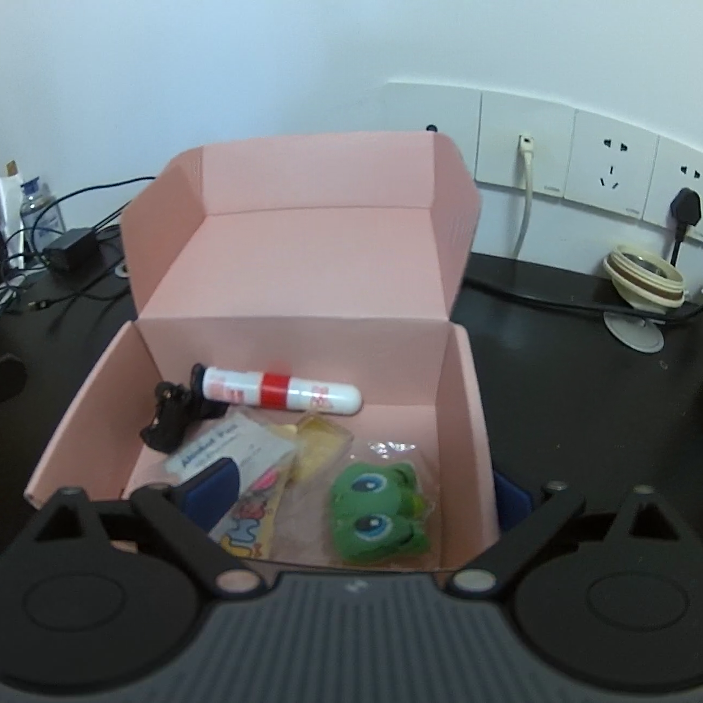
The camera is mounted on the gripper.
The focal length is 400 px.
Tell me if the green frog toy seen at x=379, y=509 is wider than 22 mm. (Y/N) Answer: Y
